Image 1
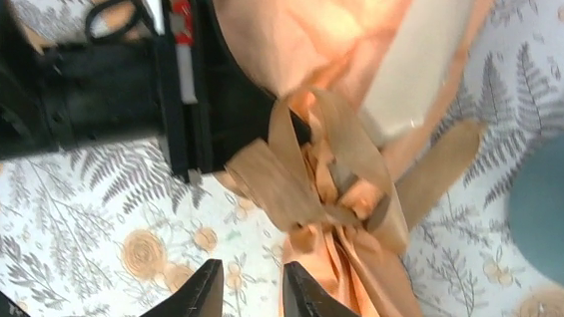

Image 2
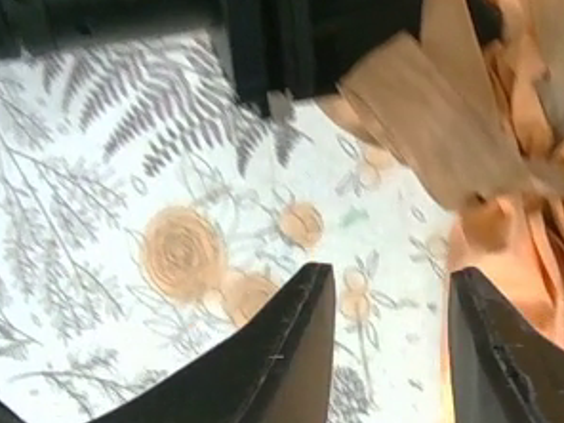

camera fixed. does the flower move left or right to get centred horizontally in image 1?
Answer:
Right.
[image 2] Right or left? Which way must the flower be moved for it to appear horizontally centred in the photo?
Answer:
Right.
